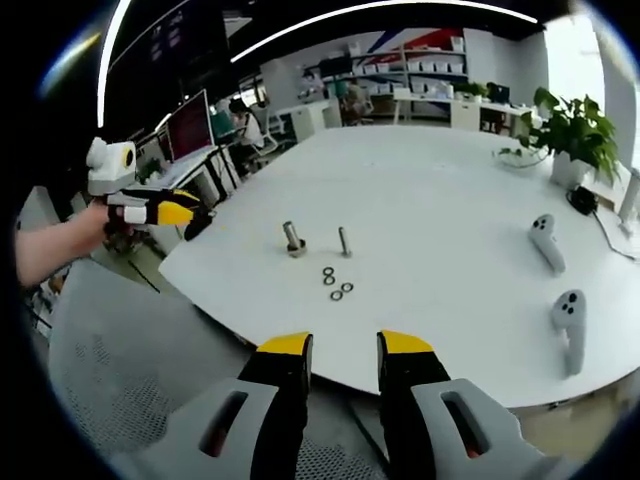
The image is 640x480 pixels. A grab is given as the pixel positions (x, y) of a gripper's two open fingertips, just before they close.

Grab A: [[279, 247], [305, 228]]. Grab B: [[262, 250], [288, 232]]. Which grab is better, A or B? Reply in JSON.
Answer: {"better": "A", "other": "slips"}

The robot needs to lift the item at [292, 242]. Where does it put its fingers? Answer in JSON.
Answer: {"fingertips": [[281, 238], [305, 236]]}

